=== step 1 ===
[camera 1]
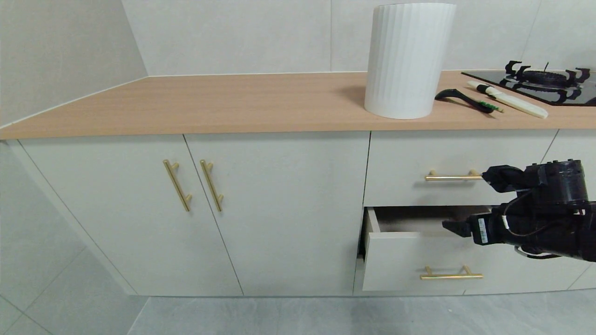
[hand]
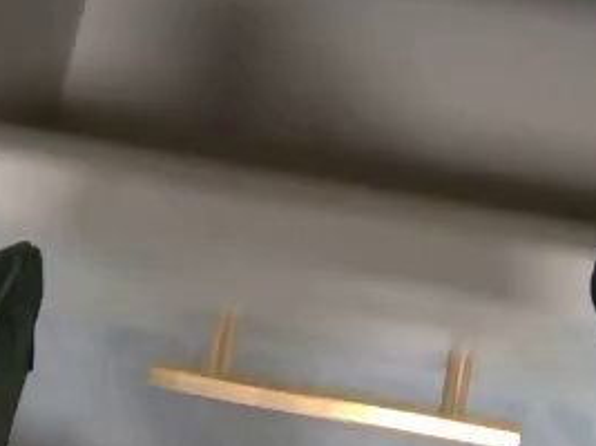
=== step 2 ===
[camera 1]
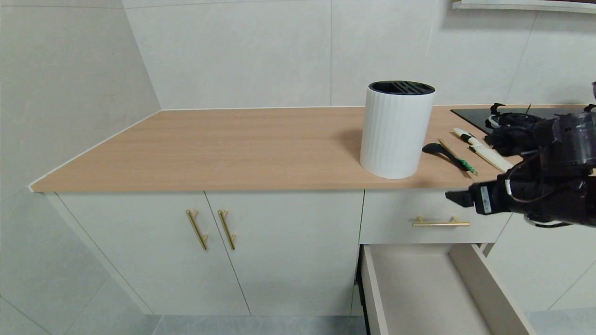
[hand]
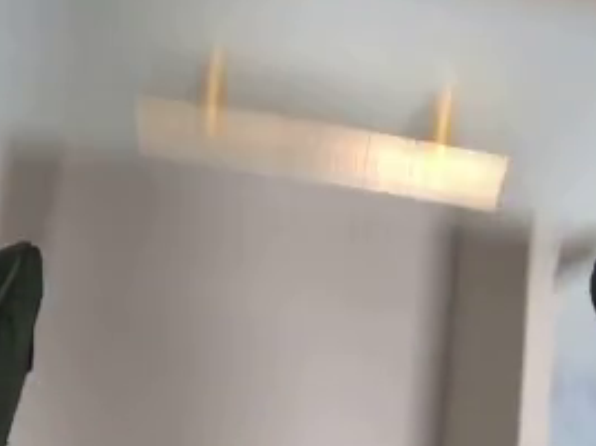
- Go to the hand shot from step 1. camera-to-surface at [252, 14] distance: 39.5 cm.
